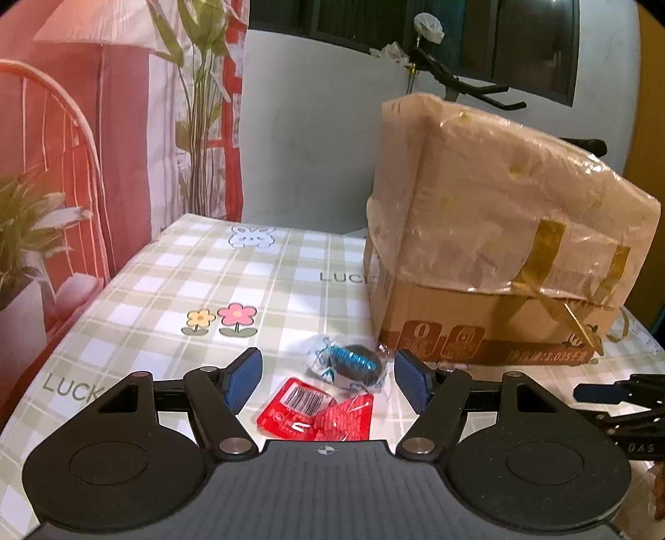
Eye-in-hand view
<question>is the checked worktop at pixel (175,291) further away than 100 millimeters from cam
(Y/N)</question>
<answer>Y.</answer>
<question>Along the viewing direction, how far away is the blue-and-black wrapped sweet at pixel (350,366)? No need to be exact.</question>
<answer>233 millimeters.</answer>
<question>Which one is more in the foreground, pixel (523,180) or the red sachet at pixel (315,410)?</question>
<answer>Pixel (523,180).</answer>
<question>Which object lies further away from the lens, pixel (88,367) or pixel (210,177)?</question>
<answer>Pixel (210,177).</answer>
<question>Find the distance between pixel (488,43) and the camera. No need to be exact.</question>
<answer>1141 millimeters.</answer>
